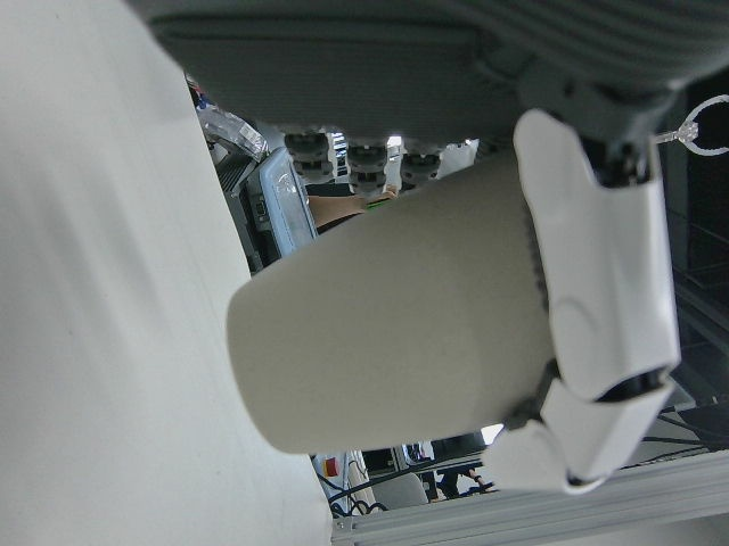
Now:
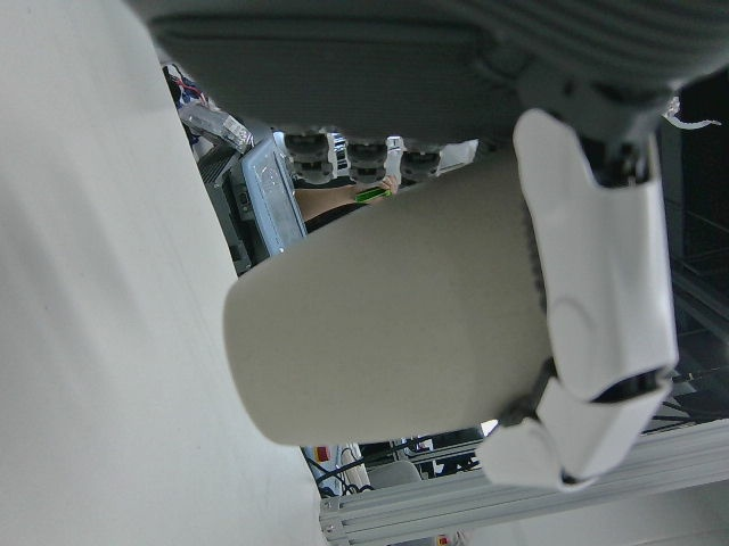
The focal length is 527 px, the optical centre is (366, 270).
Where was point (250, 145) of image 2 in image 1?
[265, 153]
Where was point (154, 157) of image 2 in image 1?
[177, 168]
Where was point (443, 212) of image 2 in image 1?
moved
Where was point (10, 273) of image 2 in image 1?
[35, 296]
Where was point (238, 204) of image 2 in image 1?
[254, 214]
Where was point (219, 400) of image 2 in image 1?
[237, 422]
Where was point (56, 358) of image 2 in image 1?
[80, 386]
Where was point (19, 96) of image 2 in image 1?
[46, 106]
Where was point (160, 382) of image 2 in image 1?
[181, 406]
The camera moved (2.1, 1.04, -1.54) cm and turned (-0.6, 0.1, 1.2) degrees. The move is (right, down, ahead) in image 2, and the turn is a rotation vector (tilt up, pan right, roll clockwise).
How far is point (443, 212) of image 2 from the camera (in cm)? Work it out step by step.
Match in image 1: it moved, so can't triangulate
Estimated depth: about 10.9 cm
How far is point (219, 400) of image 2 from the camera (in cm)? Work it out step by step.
Match in image 1: (237, 422)
Lens distortion: small
With the camera's turn undone = (237, 422) rotated by (0.6, -0.1, -1.2) degrees = (240, 419)
Disparity in x = 240 - 219 = 21 px
Pixels from centre = 240 - 366 = -126 px
Depth = (focal length * move right - pixels from centre * move ahead) / disparity = (527 * 2.1 - (-126) * (-1.54)) / 21 = (1106.7 - 194.04) / 21 = 912.66 / 21 = 43.5 cm
